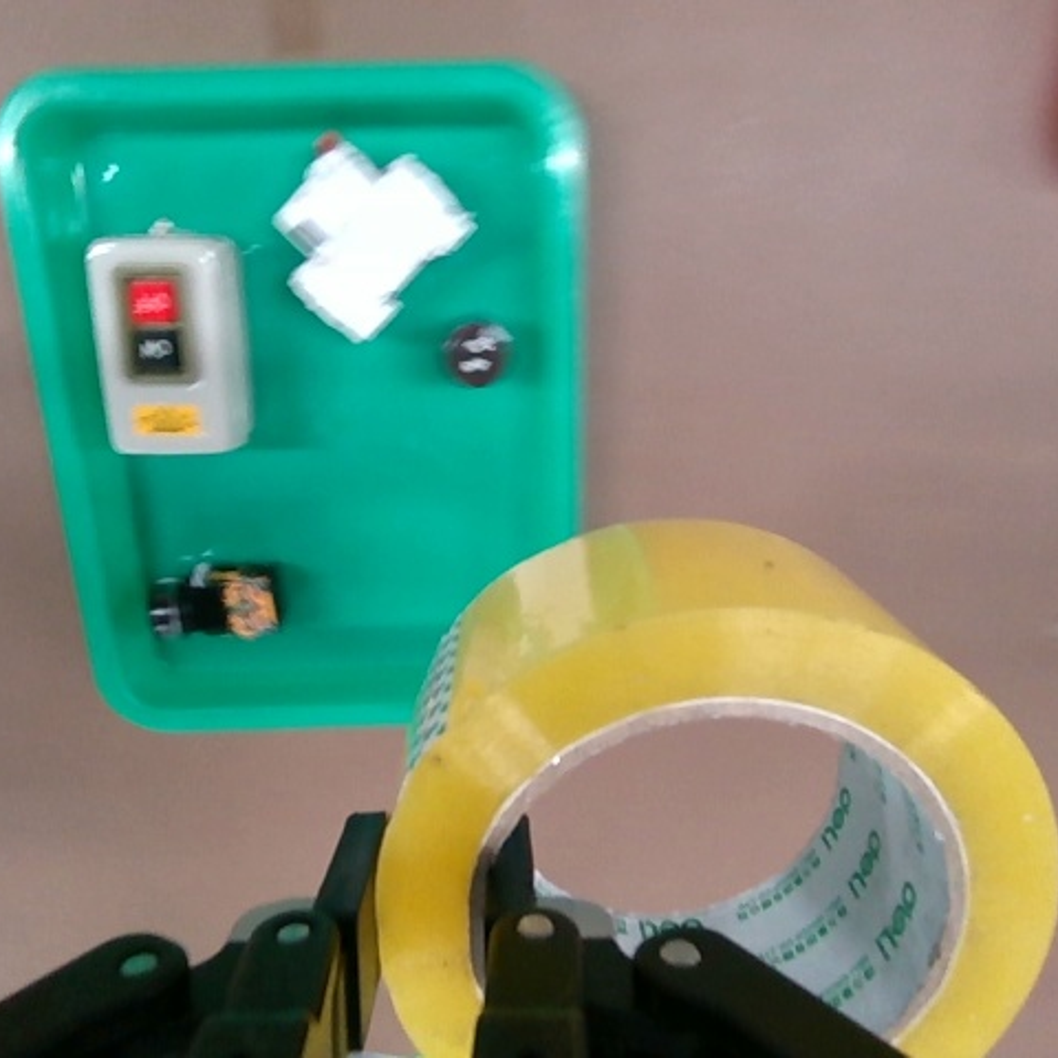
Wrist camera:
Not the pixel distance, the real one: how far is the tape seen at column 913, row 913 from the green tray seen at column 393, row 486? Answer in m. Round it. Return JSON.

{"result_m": 0.35}

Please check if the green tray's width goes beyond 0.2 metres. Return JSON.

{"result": true}

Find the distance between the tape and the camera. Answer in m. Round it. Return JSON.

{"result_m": 0.14}

